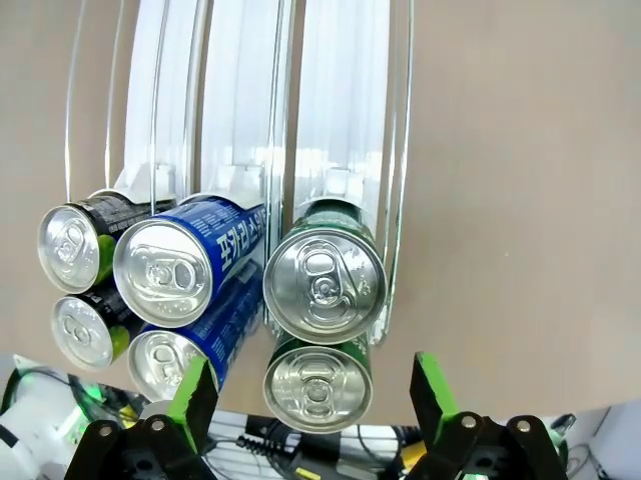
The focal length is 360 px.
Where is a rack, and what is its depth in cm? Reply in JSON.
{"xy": [285, 144], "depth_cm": 26.7}
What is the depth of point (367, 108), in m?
0.256
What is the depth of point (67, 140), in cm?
28.0
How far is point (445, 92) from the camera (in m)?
0.254
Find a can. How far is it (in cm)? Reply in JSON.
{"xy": [326, 284], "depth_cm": 14.7}
